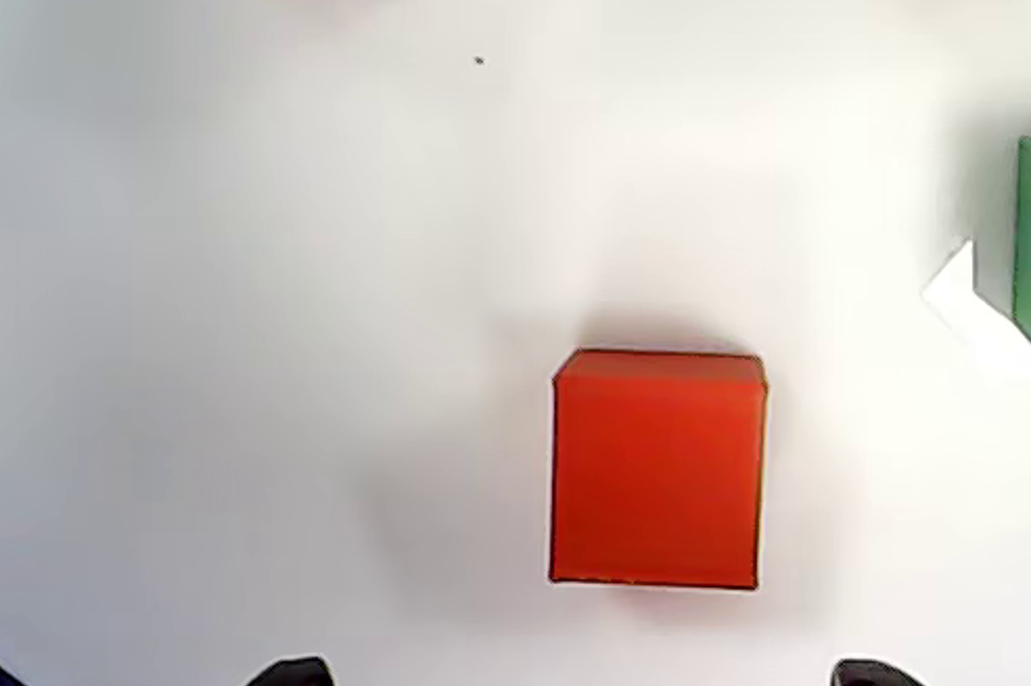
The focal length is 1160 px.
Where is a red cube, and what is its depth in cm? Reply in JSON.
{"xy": [657, 431], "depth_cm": 12.6}
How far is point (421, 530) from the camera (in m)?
0.144
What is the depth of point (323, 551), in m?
0.144
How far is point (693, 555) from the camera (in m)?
0.127
